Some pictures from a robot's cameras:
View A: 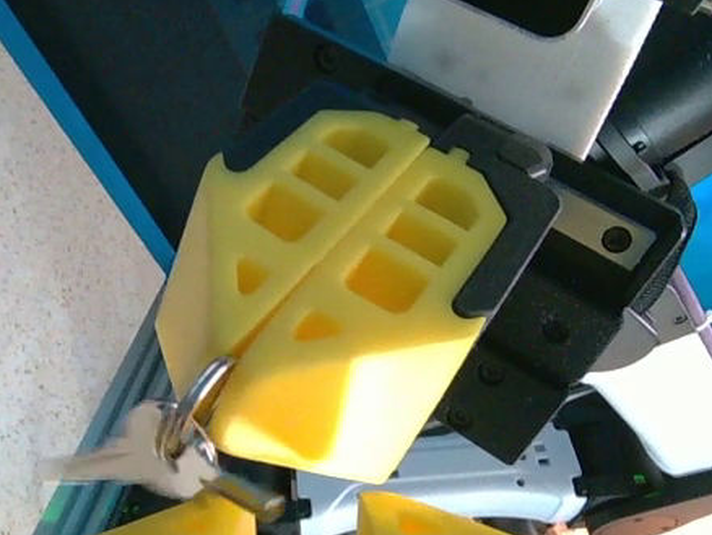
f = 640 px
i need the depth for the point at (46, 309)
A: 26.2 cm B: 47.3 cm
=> B
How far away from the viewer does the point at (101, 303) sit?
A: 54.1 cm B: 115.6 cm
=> A
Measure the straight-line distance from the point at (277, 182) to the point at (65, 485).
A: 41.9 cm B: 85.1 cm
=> A
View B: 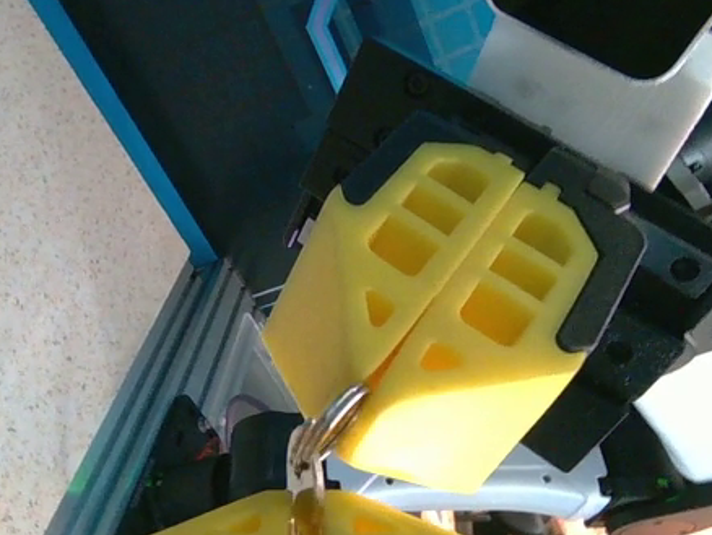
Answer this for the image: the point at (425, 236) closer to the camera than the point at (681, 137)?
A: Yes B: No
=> A
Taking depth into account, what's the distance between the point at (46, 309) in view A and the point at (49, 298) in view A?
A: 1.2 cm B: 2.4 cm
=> A
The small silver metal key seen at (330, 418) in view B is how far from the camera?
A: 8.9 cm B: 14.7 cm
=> A
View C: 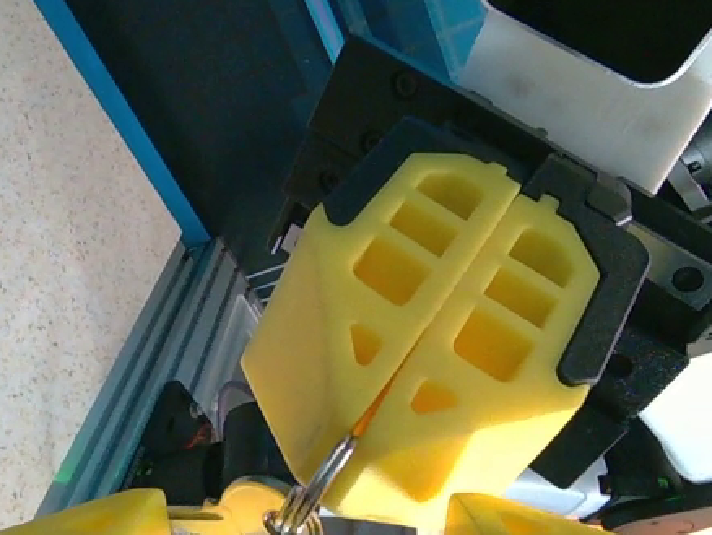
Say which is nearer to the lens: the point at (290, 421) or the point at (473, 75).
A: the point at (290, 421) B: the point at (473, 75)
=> A
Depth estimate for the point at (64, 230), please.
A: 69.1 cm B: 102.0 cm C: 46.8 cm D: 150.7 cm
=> C
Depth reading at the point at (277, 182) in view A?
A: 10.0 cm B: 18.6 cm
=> A
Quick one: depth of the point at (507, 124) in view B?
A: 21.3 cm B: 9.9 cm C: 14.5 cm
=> C
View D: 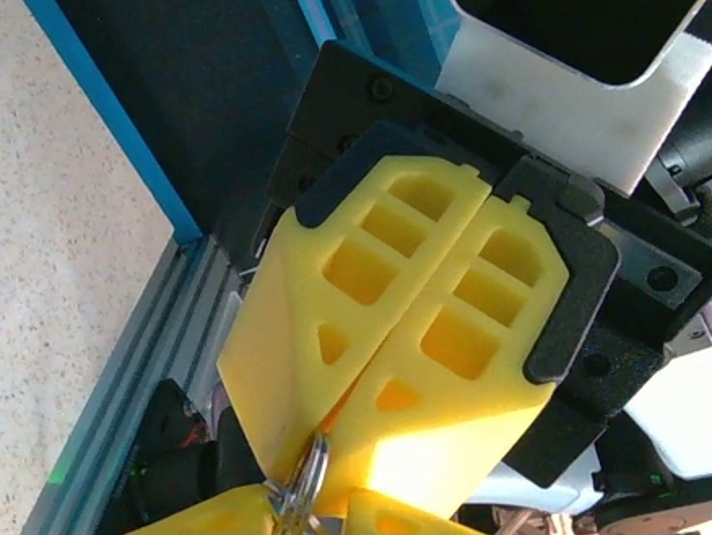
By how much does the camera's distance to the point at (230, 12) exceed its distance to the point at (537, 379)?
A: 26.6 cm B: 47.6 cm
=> B
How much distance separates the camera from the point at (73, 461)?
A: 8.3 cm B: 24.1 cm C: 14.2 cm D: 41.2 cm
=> D
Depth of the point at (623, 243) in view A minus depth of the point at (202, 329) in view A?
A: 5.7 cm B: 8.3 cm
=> A
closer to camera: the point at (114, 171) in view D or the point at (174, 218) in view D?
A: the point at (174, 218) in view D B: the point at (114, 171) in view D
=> B
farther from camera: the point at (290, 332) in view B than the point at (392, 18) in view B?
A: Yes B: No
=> B
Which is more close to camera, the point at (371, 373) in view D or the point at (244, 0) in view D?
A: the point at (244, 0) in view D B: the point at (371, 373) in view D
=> B
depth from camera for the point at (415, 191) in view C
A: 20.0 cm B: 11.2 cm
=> B
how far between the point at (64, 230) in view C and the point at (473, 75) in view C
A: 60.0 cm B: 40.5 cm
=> B
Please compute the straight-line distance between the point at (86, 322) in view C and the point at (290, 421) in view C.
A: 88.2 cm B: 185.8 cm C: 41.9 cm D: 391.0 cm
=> C
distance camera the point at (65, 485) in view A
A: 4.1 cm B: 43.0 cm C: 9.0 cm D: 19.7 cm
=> B
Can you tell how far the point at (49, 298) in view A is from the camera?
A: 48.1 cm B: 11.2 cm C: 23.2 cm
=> A
